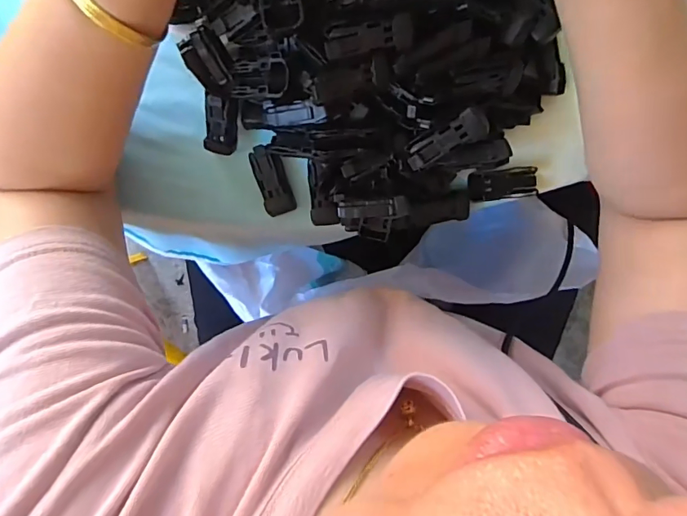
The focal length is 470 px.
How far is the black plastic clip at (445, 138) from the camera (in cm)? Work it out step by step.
Endpoints: (407, 160), (487, 119)
Actual span ≈ 5.2 cm
Apparent span = √((487 − 407)² + (160 − 119)²) = 90 px
Depth = focal length × actual span ÷ apparent span = 470 × 5.2 ÷ 90 = 27.2 cm
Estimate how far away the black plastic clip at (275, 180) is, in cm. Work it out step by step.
Endpoints: (260, 145), (283, 214)
Actual span ≈ 5.0 cm
Apparent span = √((283 − 260)² + (214 − 145)²) = 73 px
Depth = focal length × actual span ÷ apparent span = 470 × 5.0 ÷ 73 = 32.2 cm
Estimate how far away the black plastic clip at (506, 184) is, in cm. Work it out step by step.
Endpoints: (467, 188), (536, 180)
Actual span ≈ 4.8 cm
Apparent span = √((536 − 467)² + (188 − 180)²) = 69 px
Depth = focal length × actual span ÷ apparent span = 470 × 4.8 ÷ 69 = 32.7 cm
